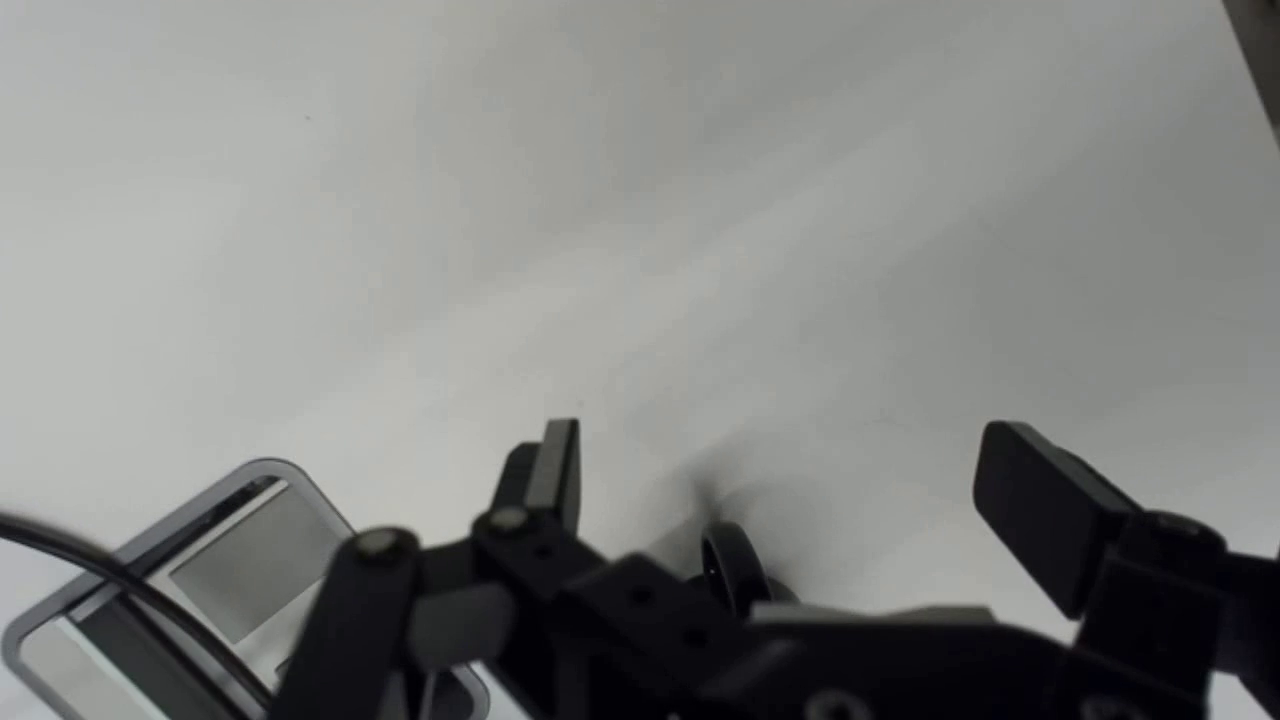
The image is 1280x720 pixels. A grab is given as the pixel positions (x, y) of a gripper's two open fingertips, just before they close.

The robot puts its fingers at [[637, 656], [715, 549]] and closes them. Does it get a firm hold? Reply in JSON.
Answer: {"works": false, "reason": "finger_hits_object"}

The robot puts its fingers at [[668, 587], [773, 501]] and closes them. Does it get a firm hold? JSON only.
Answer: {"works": true}

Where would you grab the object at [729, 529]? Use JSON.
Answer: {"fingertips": [[685, 572], [775, 537]]}

